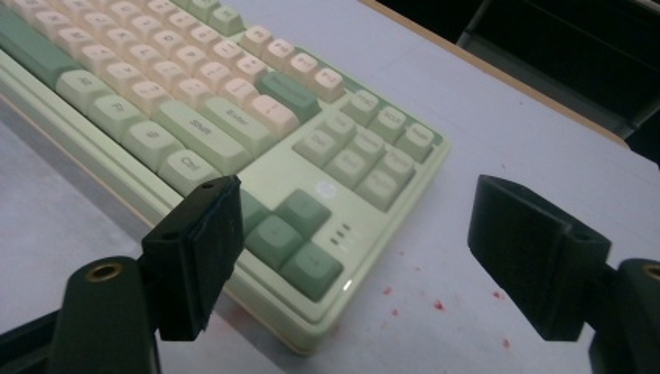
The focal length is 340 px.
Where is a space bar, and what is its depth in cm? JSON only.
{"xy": [25, 44], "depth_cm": 16.5}
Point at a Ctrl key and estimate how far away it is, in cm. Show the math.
Pixel: (184, 170)
Endpoints: (176, 188), (199, 158)
Apparent size = sqrt((199 - 176)**2 + (188 - 158)**2) = 38 px
Physical size ~ 1.6 cm
Depth = focal length * physical size / apparent size = 340 * 1.6 / 38 = 14.3 cm
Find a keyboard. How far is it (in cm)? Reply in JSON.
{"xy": [178, 97], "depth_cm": 17.4}
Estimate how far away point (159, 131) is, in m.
0.15
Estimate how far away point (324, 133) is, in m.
0.18
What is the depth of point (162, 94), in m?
0.17
